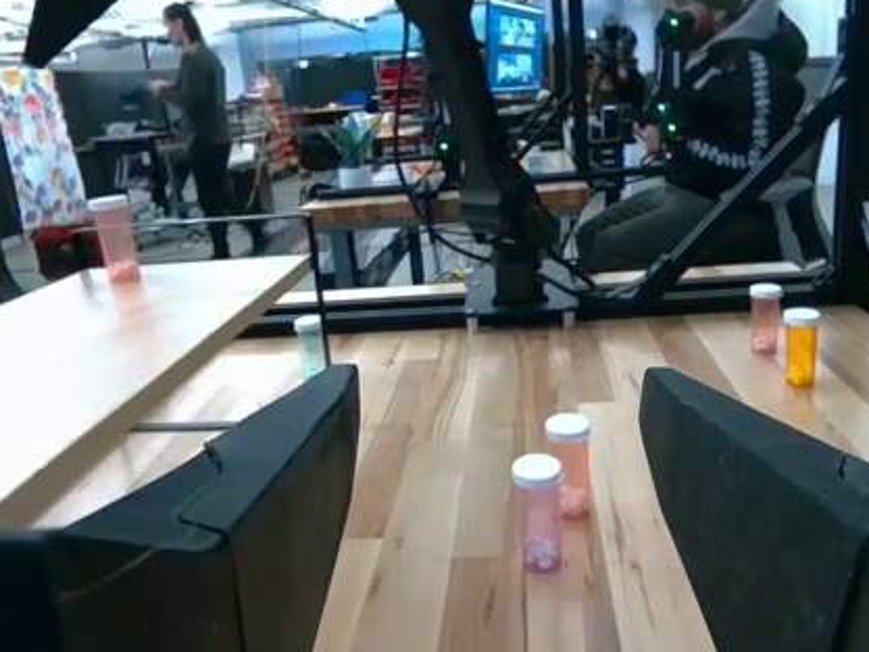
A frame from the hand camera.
Prompt: Tell me whether the jaws would still fall short of the pink medicine bottle at (538,473) once pushed 300 millimetres along their axis. Reply YES or NO.
Response: NO

Prompt: What is the two-direction offset between the gripper axis and the pink medicine bottle at (538,473), in mm? Don't use digits.
Response: thirty-five millimetres to the right; one hundred sixty-two millimetres down

